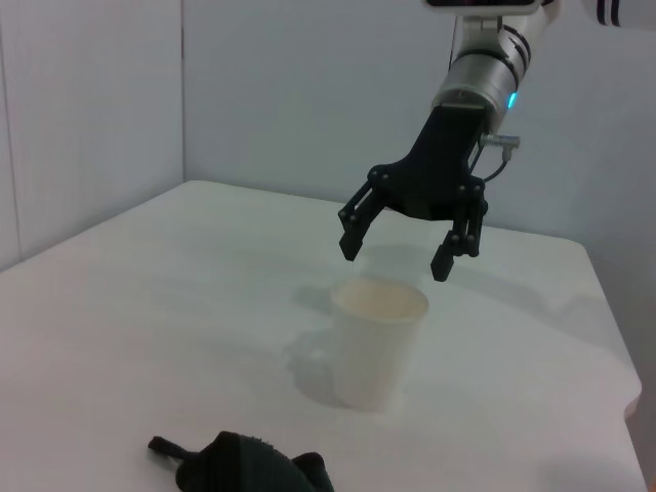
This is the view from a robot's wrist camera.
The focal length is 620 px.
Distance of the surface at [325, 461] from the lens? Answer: about 40.0 centimetres
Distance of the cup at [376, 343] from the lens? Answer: about 42.7 centimetres
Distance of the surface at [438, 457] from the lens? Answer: about 41.6 centimetres
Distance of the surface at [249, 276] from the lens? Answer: about 65.3 centimetres
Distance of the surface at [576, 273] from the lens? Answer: about 76.8 centimetres
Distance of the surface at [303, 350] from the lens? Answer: about 52.5 centimetres
